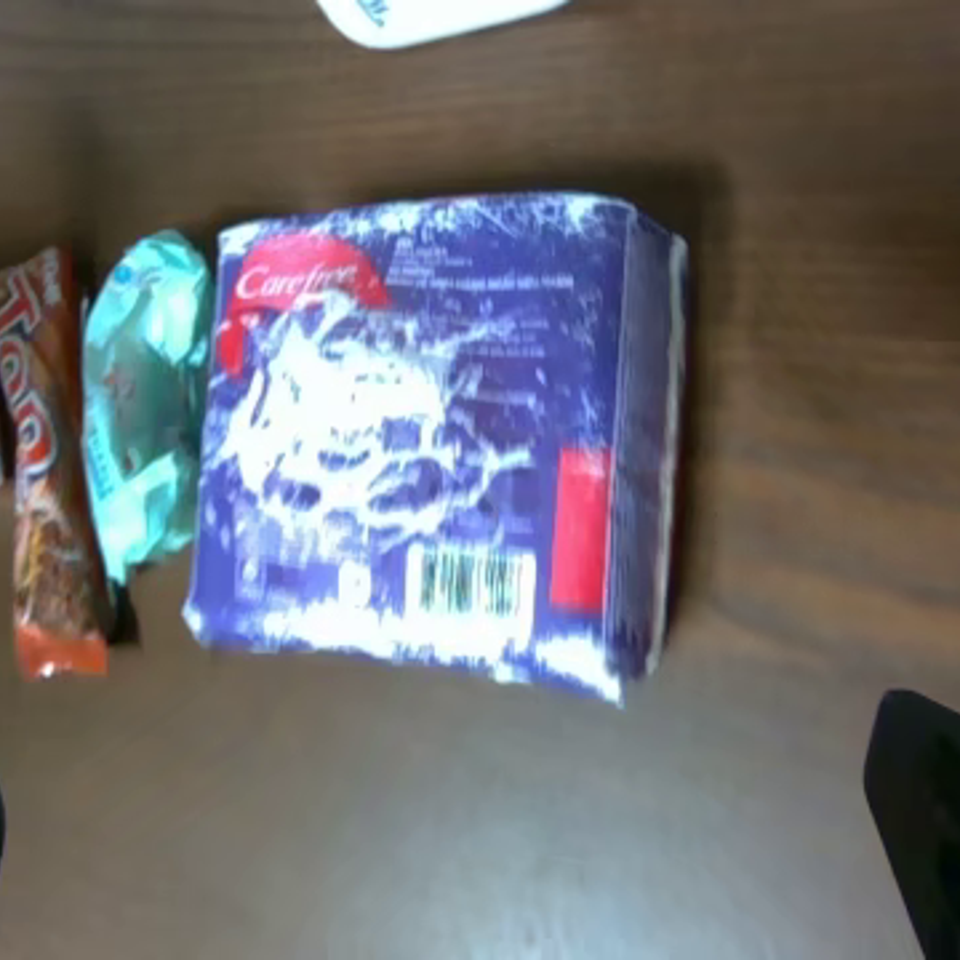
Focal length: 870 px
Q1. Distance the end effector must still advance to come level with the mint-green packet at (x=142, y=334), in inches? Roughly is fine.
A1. 8 inches

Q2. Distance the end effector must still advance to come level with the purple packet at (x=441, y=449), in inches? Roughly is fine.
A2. 5 inches

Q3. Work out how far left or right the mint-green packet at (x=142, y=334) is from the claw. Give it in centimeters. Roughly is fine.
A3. left 9 centimeters

